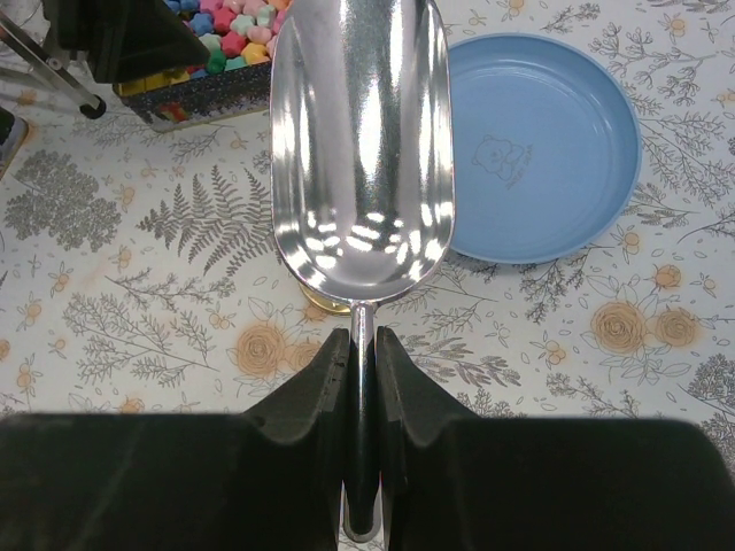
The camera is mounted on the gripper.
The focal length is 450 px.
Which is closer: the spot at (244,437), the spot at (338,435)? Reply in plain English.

Should be the spot at (244,437).

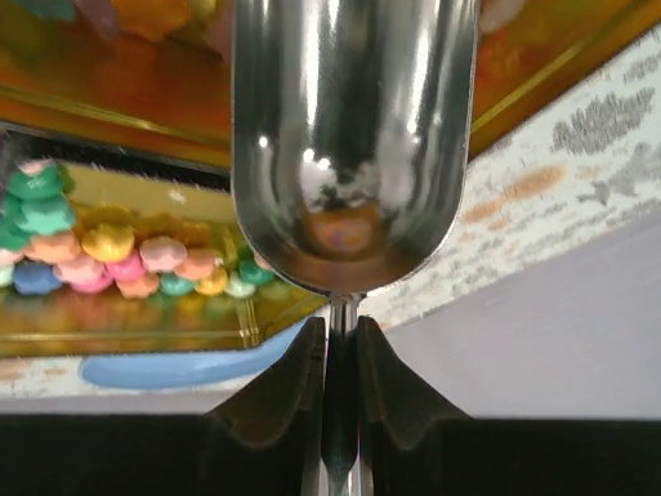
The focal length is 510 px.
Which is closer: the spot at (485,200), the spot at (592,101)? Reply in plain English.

Should be the spot at (592,101).

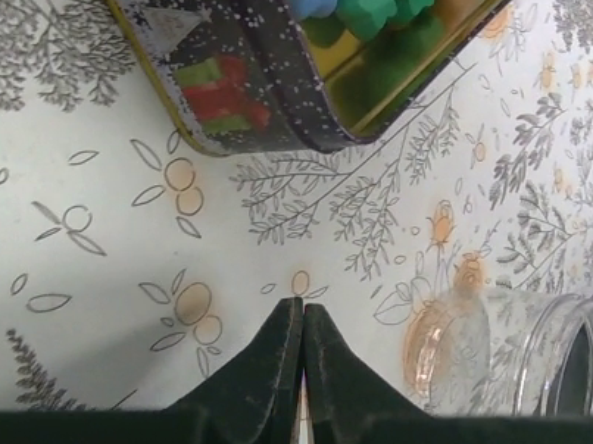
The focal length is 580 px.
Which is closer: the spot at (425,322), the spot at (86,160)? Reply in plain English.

Should be the spot at (86,160).

